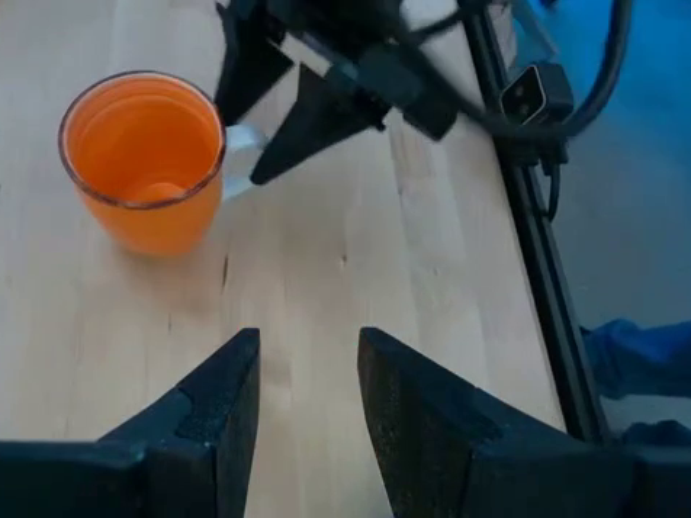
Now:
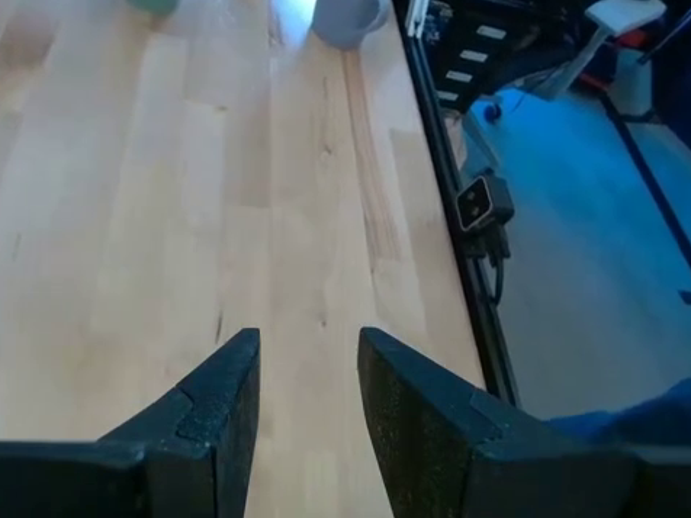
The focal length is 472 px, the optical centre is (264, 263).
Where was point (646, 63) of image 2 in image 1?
out of view
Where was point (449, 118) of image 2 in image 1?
[496, 4]
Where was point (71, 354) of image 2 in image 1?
[67, 313]
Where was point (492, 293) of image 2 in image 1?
[546, 207]
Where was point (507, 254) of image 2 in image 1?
[564, 159]
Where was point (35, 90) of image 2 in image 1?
[3, 18]
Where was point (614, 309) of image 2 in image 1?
out of view
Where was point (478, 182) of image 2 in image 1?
[528, 72]
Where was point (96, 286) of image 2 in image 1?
[88, 236]
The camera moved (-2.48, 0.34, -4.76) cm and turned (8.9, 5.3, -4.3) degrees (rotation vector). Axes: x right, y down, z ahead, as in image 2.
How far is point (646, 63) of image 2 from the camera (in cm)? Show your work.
Match in image 1: out of view, so can't triangulate
Depth ≈ 242.5 cm
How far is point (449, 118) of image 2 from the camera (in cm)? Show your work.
Match in image 1: (496, 4)
Lens distortion: small
Without the rotation = (496, 4) rotated by (-8.9, -5.3, 4.3) degrees = (445, 115)
Shift in x = 445 - 449 = -4 px, too small to triangulate
Depth ≈ 90.6 cm
